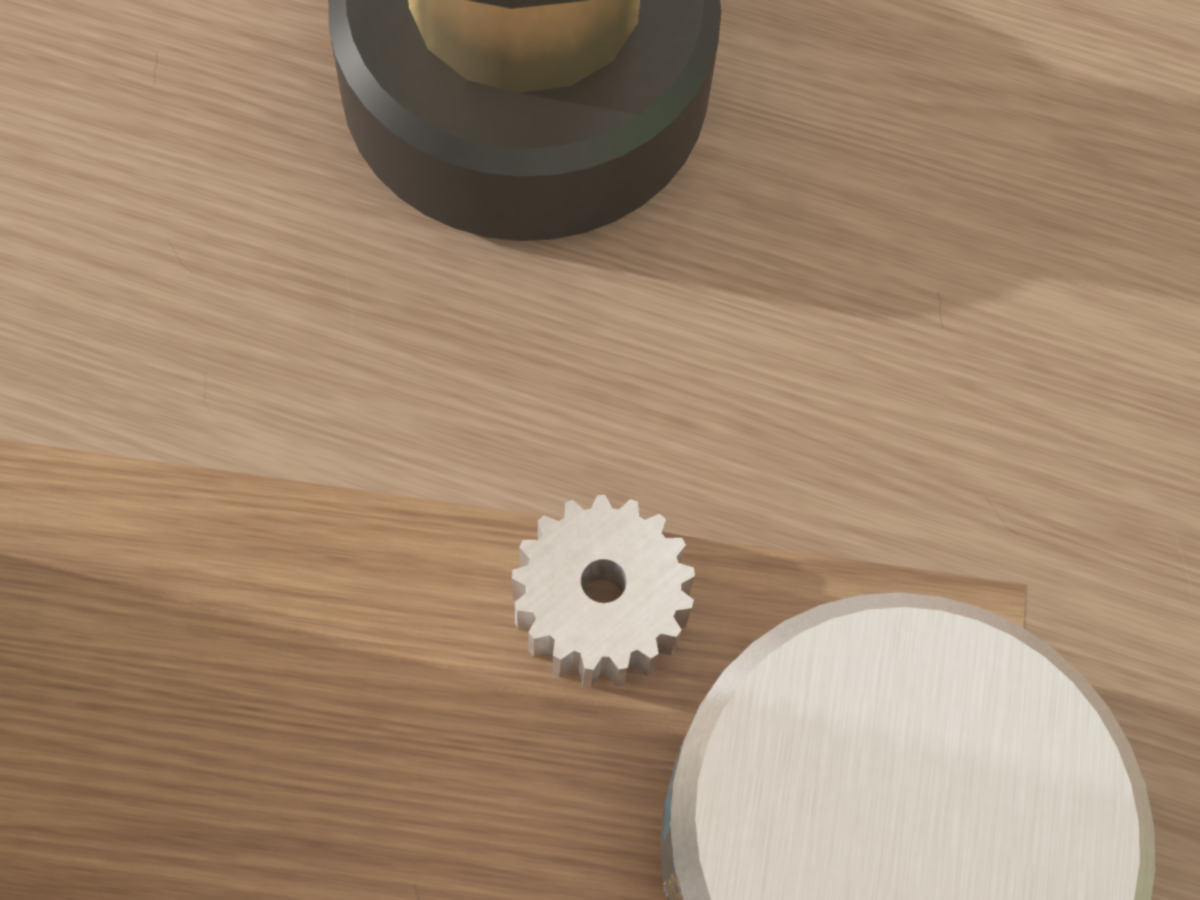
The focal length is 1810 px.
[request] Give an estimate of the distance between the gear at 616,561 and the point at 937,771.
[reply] 7 cm
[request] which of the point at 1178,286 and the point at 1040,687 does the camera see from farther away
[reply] the point at 1178,286
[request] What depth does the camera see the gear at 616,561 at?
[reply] 35 cm
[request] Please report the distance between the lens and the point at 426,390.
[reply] 38 cm
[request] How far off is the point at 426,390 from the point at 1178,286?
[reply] 16 cm
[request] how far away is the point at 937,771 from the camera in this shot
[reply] 31 cm
